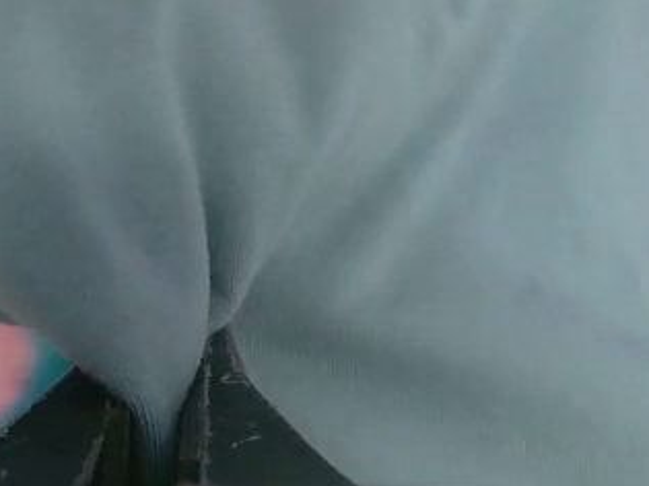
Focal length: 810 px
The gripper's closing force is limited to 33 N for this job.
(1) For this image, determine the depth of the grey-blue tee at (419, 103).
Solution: 0.216 meters
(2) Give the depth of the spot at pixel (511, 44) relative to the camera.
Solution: 0.235 meters
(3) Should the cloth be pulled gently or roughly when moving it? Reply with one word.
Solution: Gently
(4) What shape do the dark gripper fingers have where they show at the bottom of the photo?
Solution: They look angular, with sloping outer edges that rise toward the middle.
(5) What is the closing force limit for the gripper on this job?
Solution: 33 N
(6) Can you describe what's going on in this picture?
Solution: A grey-blue piece of fabric fills most of the view, with folds fanning out from where it is pinched between dark, scuffed gripper fingers at the bottom. A blurry patch of pink and teal shows at the lower left edge.
